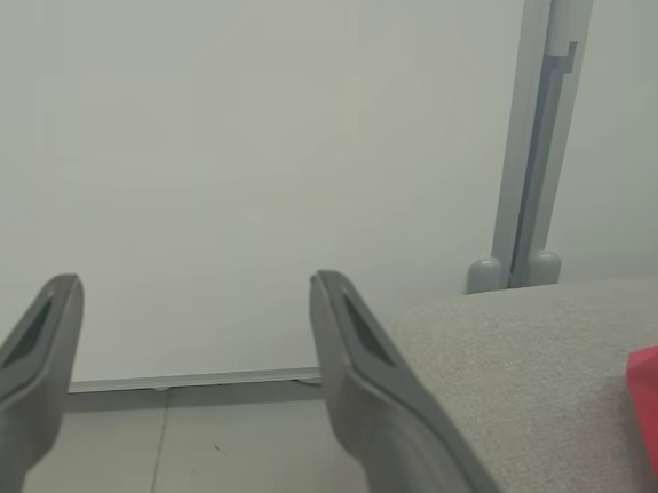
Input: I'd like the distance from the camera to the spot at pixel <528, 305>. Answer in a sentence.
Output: In this image, the depth of the spot at pixel <528, 305> is roughly 19.4 inches.
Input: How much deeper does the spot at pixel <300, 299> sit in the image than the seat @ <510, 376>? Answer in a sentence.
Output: The spot at pixel <300, 299> is farther from the camera than the seat @ <510, 376> by 14.8 inches.
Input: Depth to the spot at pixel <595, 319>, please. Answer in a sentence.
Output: Seen from the camera, the spot at pixel <595, 319> lies at a depth of 18.2 inches.
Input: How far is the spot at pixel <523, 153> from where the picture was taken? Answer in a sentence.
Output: Relative to the camera, the spot at pixel <523, 153> sits at a depth of 29.5 inches.
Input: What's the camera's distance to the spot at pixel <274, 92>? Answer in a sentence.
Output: Looking through the camera, the spot at pixel <274, 92> is about 25.6 inches away.
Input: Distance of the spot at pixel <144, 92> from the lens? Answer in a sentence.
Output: The range from the camera to the spot at pixel <144, 92> is 24.3 inches.
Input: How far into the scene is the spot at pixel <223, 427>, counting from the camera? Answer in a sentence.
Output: Judging by eye, the spot at pixel <223, 427> is 32.9 inches from the camera.
